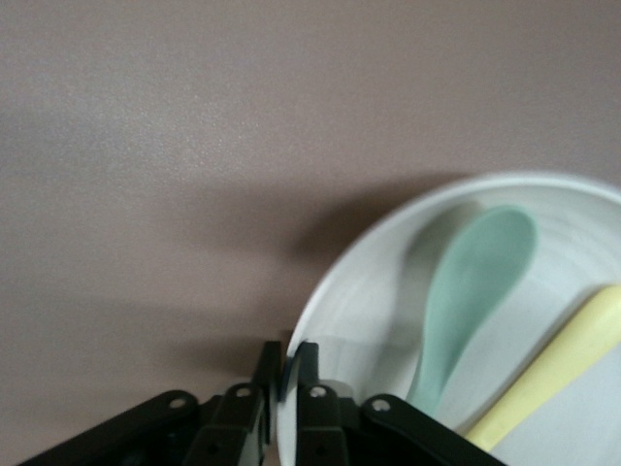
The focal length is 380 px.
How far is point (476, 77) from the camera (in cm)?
16.2
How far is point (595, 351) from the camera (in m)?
0.173
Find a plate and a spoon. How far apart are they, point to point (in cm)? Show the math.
Plate: pixel (369, 302), depth ≈ 16.8 cm
Spoon: pixel (474, 282), depth ≈ 16.5 cm
Offset in the image plane ≈ 4.7 cm
Depth offset = 16.8 − 16.5 = 0.3 cm
Straight-line distance = √(offset in the image plane² + depth offset²) = √(4.7² + 0.3²) = 4.7 cm
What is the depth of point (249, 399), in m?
0.115
